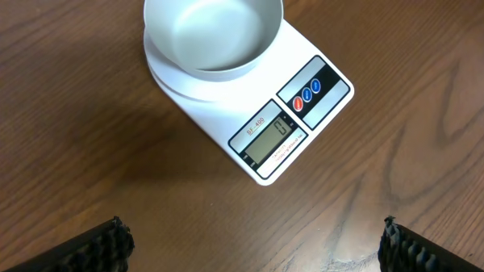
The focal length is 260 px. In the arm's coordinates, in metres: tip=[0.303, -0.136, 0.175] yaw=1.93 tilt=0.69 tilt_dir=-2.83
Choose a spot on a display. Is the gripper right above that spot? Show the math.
Display: pixel (277, 130)
Where the gripper would land: (249, 217)
Error right in the image ≈ 0.028 m
Error up in the image ≈ 0.088 m
Image right, in the arm's axes = (cos(yaw), sin(yaw)) = (cos(1.93), sin(1.93)) = (-0.352, 0.936)
Image up, in the arm's axes = (-sin(yaw), cos(yaw)) = (-0.936, -0.352)
Move = error right × image right + error up × image up = 0.028 × (-0.352, 0.936) + 0.088 × (-0.936, -0.352) = (-0.092, -0.005) m
Goal = tip + move = (0.303, -0.136) + (-0.092, -0.005) = (0.211, -0.141) m
Distance to move = √((-0.092)² + (-0.005)²) = 0.092 m
Lined up (within 0.02 m)? 0.092 ≥ 0.02, so no
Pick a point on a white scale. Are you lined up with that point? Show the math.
White scale: pixel (264, 112)
Where the gripper would land: (249, 217)
Error right in the image ≈ 0.013 m
Error up in the image ≈ 0.106 m
Image right, in the arm's axes = (cos(yaw), sin(yaw)) = (cos(1.93), sin(1.93)) = (-0.352, 0.936)
Image up, in the arm's axes = (-sin(yaw), cos(yaw)) = (-0.936, -0.352)
Move = error right × image right + error up × image up = 0.013 × (-0.352, 0.936) + 0.106 × (-0.936, -0.352) = (-0.104, -0.025) m
Goal = tip + move = (0.303, -0.136) + (-0.104, -0.025) = (0.199, -0.161) m
Distance to move = √((-0.104)² + (-0.025)²) = 0.107 m
Lined up (within 0.02 m)? 0.107 ≥ 0.02, so no
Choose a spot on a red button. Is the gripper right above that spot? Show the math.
Red button: pixel (298, 100)
Where the gripper would land: (249, 217)
Error right in the image ≈ 0.050 m
Error up in the image ≈ 0.121 m
Image right, in the arm's axes = (cos(yaw), sin(yaw)) = (cos(1.93), sin(1.93)) = (-0.352, 0.936)
Image up, in the arm's axes = (-sin(yaw), cos(yaw)) = (-0.936, -0.352)
Move = error right × image right + error up × image up = 0.050 × (-0.352, 0.936) + 0.121 × (-0.936, -0.352) = (-0.131, 0.004) m
Goal = tip + move = (0.303, -0.136) + (-0.131, 0.004) = (0.172, -0.132) m
Distance to move = √((-0.131)² + 0.004²) = 0.131 m
Lined up (within 0.02 m)? 0.131 ≥ 0.02, so no
